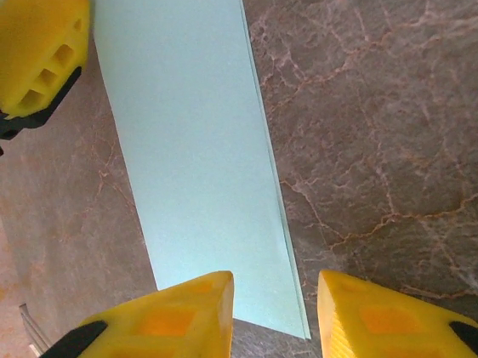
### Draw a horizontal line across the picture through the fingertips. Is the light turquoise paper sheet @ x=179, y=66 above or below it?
Above.

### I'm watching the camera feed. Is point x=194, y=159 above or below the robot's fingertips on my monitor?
Above.

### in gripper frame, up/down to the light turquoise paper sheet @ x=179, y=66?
5.0 centimeters up.

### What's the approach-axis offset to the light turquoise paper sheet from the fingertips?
6.0 centimeters.

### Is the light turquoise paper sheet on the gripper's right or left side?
Left.

